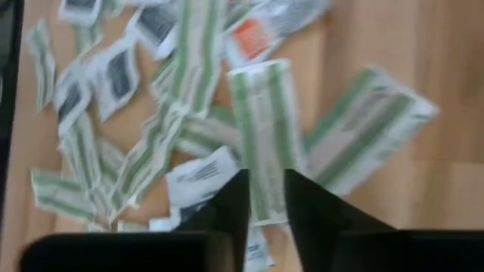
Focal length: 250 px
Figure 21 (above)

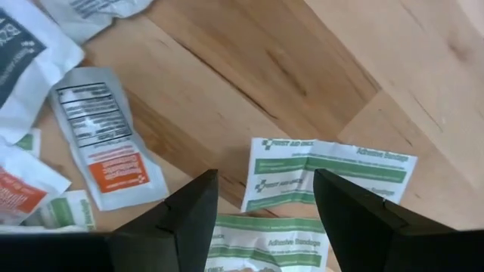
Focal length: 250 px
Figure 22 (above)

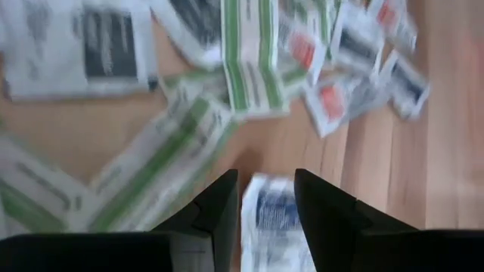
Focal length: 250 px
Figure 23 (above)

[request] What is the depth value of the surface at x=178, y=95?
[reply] 120 millimeters
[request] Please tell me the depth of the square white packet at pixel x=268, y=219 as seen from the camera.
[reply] 130 millimeters
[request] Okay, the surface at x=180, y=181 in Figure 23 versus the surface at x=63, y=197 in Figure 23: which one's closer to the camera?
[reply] the surface at x=63, y=197 in Figure 23
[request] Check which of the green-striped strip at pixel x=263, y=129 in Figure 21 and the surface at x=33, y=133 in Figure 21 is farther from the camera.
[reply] the surface at x=33, y=133 in Figure 21
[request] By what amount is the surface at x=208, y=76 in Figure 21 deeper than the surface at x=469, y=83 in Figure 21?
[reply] 54 millimeters
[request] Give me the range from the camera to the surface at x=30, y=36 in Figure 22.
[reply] 85 millimeters
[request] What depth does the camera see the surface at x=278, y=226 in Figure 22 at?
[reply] 128 millimeters
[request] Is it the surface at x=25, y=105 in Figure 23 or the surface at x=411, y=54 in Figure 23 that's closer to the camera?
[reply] the surface at x=25, y=105 in Figure 23
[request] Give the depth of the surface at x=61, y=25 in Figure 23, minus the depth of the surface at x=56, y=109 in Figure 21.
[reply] -123 millimeters
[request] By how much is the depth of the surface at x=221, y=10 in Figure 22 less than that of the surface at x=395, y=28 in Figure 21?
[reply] 22 millimeters
